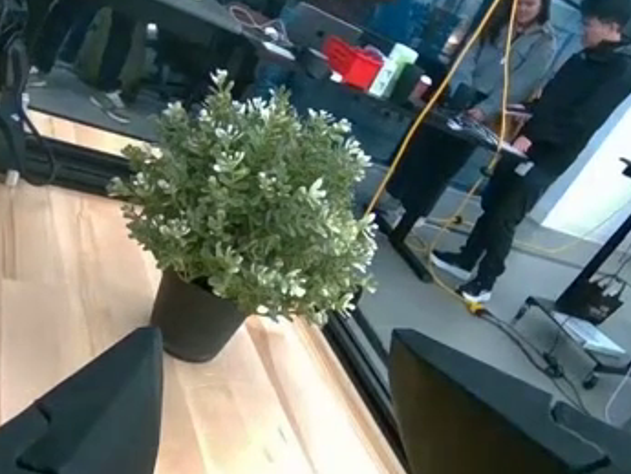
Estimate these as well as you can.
Input: Tell me the distance between the spot at pixel (x=46, y=357) and the spot at pixel (x=540, y=44). Give it in inches. Tell me briefly.
Output: 124.2 inches
Input: How far from the spot at pixel (x=317, y=447) is the spot at pixel (x=467, y=61) (inches)? Tell me briefly.
Output: Somewhere around 112.8 inches.
Input: Camera-to-spot at pixel (x=467, y=61) range (inches)? Tell me briefly.
Output: It's 119.9 inches away.
Input: The spot at pixel (x=171, y=24) is how far from the camera (inches)? Tell me briefly.
Output: 42.6 inches, roughly.
Input: how far is the spot at pixel (x=328, y=335) from the spot at pixel (x=171, y=24) in real life
Give it in inches. Tell me briefly.
Output: About 28.9 inches apart.
Input: Depth of the spot at pixel (x=317, y=447) minus depth of the spot at pixel (x=410, y=352) (inches)? Tell me briefly.
Output: Approximately 14.6 inches.
Input: Estimate how far from the lens the spot at pixel (x=46, y=357) is. Give it in inches. Tell me briefly.
Output: 15.7 inches from the camera.
